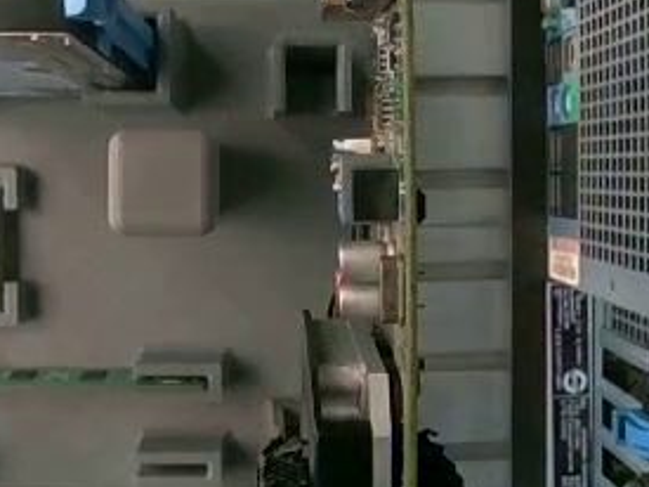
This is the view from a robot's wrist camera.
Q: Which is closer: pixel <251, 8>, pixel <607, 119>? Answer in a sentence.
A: That would be pixel <607, 119>.
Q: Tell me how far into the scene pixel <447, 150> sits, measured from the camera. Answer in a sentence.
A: It's about 15.8 in away.
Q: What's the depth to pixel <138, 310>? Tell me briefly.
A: 15.6 in, roughly.
